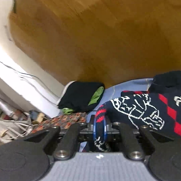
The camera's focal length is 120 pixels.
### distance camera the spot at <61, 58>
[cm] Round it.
It's roughly 47 centimetres from the lens.

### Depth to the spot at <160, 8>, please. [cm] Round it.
It's roughly 21 centimetres from the lens.

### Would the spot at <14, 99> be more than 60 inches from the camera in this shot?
no

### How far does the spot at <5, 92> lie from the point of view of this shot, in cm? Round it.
About 68 centimetres.

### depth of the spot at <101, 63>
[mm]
It's roughly 418 millimetres from the lens.

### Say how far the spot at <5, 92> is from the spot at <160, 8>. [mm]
The distance is about 885 millimetres.

